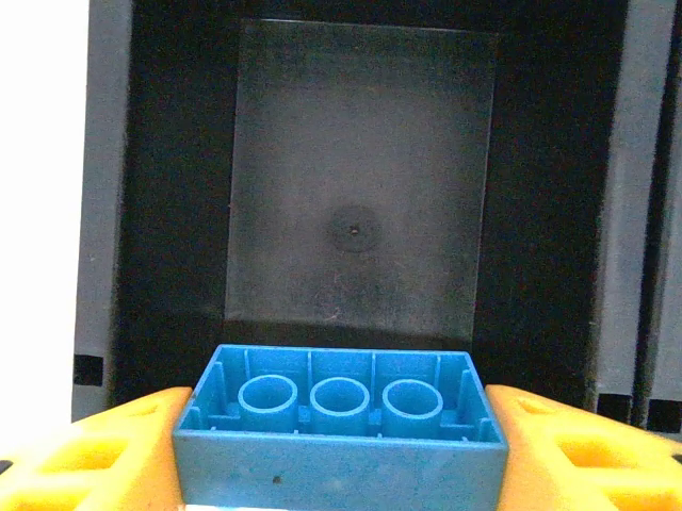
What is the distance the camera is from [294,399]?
88 mm

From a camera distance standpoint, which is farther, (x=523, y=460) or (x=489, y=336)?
(x=489, y=336)

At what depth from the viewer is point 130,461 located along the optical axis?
6.4cm

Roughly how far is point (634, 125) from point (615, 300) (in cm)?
3.6

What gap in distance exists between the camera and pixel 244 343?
0.167 m

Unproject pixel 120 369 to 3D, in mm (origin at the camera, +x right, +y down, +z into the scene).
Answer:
(-48, 26, 94)

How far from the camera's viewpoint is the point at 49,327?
173 mm

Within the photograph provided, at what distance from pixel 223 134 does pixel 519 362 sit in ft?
0.403

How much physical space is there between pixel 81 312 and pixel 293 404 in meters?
0.050

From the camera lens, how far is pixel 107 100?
0.087m

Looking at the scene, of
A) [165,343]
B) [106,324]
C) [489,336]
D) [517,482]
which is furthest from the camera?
[489,336]

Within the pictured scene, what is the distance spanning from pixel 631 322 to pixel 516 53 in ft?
0.320

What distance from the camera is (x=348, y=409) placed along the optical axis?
9.3cm

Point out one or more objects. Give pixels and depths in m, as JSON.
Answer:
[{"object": "blue brick", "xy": [341, 467], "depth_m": 0.076}]

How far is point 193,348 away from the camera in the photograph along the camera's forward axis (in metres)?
0.136

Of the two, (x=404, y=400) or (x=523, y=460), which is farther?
(x=404, y=400)

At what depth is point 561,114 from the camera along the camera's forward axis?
0.107 m

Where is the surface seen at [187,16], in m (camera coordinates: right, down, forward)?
(-0.040, -0.065, 0.112)
